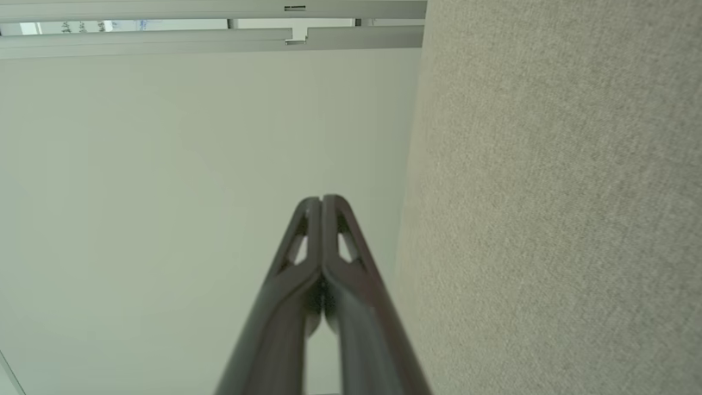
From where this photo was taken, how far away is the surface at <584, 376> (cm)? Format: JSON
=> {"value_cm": 20.6}
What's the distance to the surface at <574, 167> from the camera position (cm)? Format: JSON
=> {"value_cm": 20.0}
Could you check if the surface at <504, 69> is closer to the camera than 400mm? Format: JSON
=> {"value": true}
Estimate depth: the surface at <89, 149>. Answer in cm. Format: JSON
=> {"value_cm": 71.8}
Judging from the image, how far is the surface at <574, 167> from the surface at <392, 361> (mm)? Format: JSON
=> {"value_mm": 169}
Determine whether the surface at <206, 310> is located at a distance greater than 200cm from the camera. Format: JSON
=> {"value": false}
